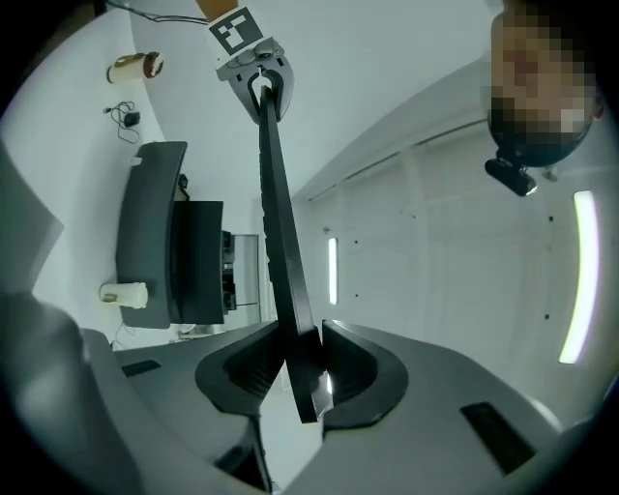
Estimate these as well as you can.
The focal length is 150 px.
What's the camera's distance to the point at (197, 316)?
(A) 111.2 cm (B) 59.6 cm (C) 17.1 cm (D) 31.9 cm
B
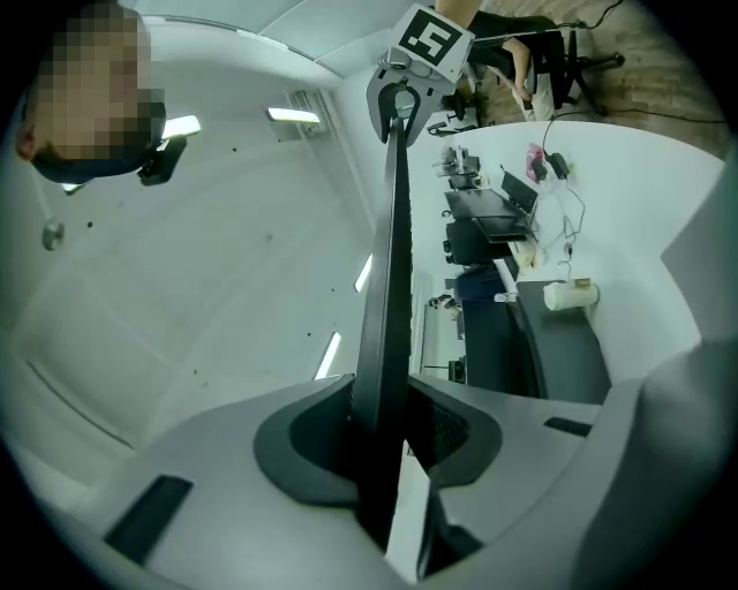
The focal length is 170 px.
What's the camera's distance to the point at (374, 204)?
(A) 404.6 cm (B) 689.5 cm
A
